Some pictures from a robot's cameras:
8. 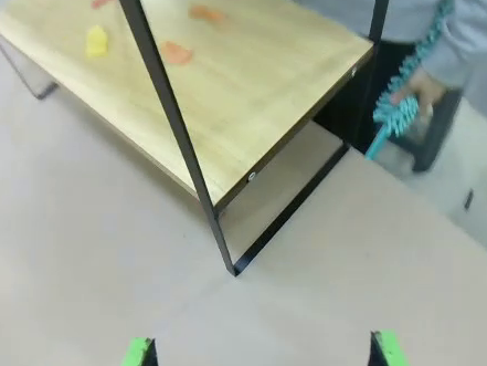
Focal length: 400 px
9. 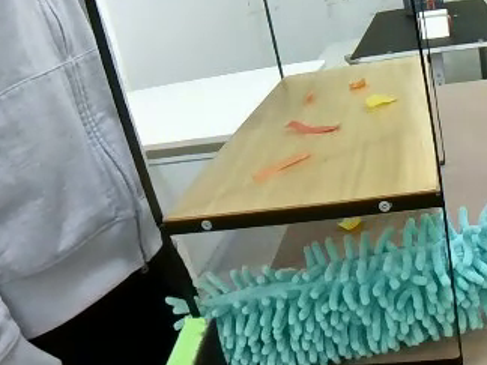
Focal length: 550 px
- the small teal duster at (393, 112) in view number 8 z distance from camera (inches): 26.9
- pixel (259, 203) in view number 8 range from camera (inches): 17.2
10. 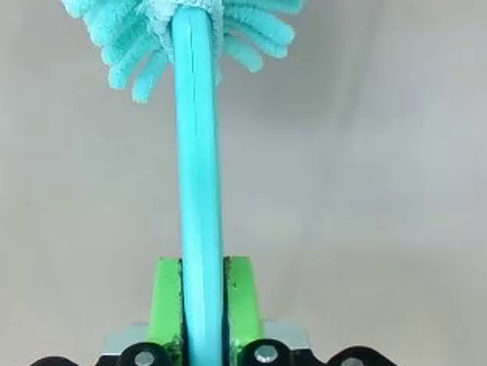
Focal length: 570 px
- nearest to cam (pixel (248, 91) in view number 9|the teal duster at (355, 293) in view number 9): teal duster at (355, 293) in view number 9
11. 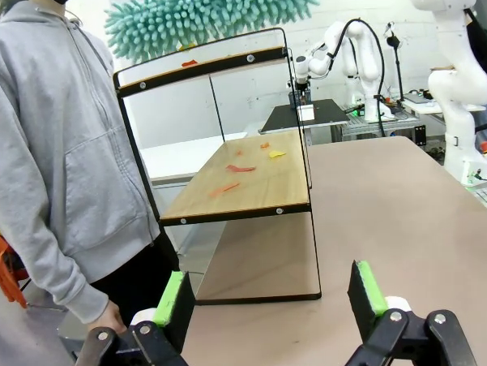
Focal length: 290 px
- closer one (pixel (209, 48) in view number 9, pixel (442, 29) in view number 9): pixel (442, 29) in view number 9
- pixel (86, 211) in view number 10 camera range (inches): 17.6
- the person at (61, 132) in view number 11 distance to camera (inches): 17.6
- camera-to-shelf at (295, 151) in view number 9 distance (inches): 18.1
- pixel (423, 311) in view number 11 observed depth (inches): 12.6
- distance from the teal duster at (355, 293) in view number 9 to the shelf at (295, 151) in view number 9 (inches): 5.1
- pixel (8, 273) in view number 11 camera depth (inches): 50.3
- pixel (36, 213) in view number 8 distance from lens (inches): 17.8
